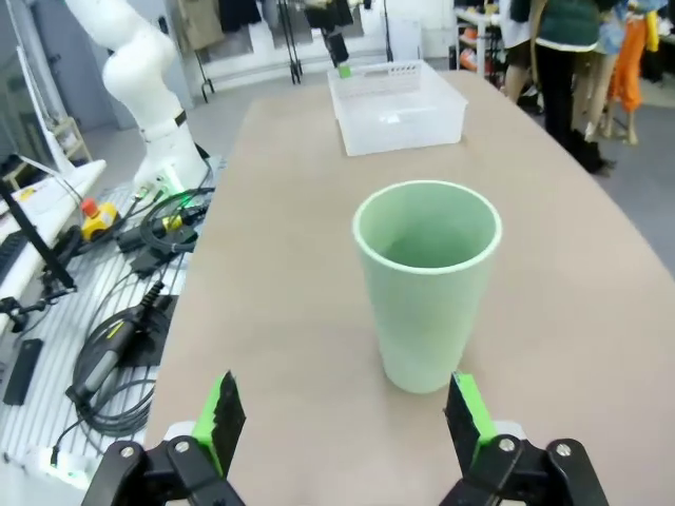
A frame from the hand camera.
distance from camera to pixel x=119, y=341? 518 mm
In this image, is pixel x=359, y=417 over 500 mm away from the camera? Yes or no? no
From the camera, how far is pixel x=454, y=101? 549 mm
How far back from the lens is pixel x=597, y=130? 2262 mm
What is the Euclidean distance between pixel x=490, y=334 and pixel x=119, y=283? 672 mm
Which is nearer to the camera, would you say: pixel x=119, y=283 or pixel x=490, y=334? pixel x=490, y=334
